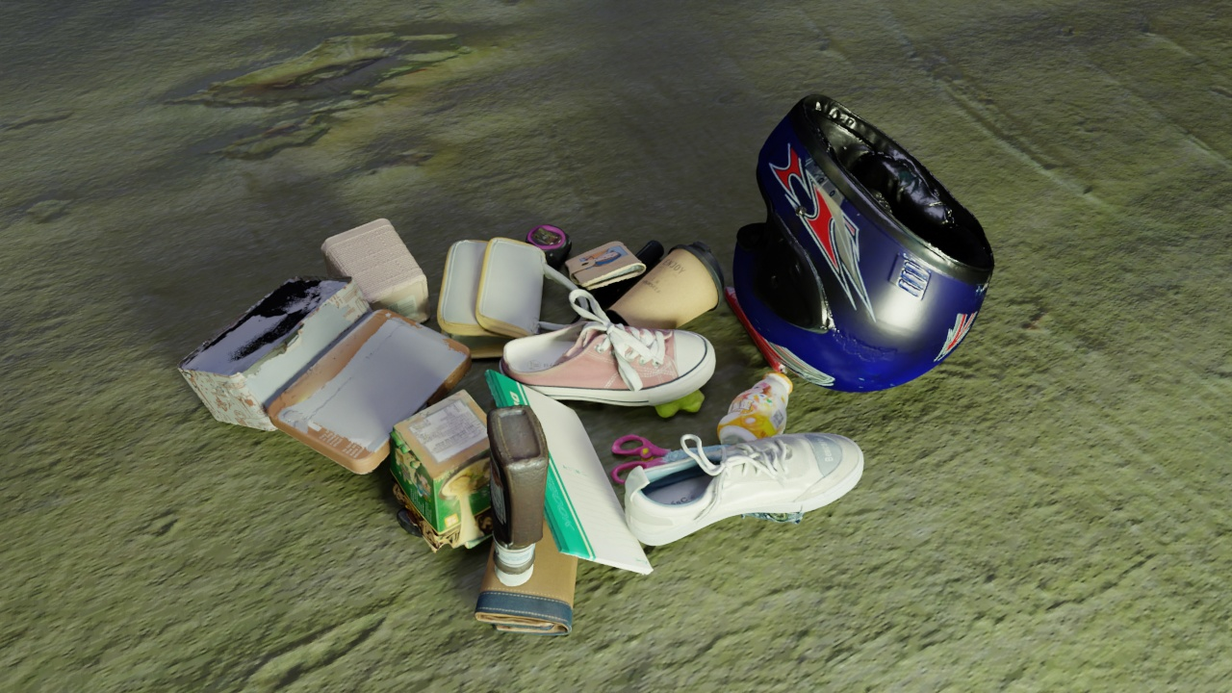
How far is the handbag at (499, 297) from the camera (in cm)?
106.5
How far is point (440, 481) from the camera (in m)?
0.79
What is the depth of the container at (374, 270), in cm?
105.9
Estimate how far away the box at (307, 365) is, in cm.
92.4
